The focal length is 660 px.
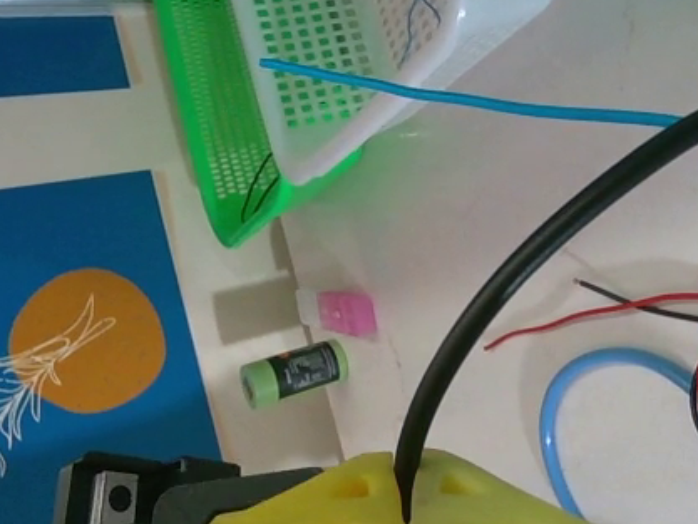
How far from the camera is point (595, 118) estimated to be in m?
0.359

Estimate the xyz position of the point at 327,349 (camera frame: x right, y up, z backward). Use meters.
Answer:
(-0.023, -0.095, -0.728)

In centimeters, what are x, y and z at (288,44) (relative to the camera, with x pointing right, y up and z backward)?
(-4.7, 17.2, -52.0)

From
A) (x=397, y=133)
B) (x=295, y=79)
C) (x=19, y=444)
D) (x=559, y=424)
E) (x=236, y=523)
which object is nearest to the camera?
(x=236, y=523)

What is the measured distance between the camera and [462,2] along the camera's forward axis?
0.286 m

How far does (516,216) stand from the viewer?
436 millimetres

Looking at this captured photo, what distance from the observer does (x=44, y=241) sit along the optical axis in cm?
76.9

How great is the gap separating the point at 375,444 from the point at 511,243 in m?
0.347

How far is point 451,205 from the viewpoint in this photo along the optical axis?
499 mm

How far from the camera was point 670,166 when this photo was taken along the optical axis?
32.3 cm

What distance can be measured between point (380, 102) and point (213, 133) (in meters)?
0.431

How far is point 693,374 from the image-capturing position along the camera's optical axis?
1.094 feet

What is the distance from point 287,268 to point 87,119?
303 mm

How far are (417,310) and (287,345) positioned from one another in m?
0.318

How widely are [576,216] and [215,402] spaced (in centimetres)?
77.4

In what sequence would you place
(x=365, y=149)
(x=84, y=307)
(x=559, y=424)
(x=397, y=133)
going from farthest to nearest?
(x=84, y=307)
(x=365, y=149)
(x=397, y=133)
(x=559, y=424)

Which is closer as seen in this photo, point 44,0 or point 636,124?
point 636,124

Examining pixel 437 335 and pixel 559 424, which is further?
pixel 437 335

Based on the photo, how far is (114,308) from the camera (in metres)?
0.784

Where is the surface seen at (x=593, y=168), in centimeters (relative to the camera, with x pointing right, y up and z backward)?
(14.1, 5.4, -36.9)

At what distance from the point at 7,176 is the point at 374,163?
44.4 cm

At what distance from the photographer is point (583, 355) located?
1.317 feet

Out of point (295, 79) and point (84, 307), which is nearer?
point (295, 79)
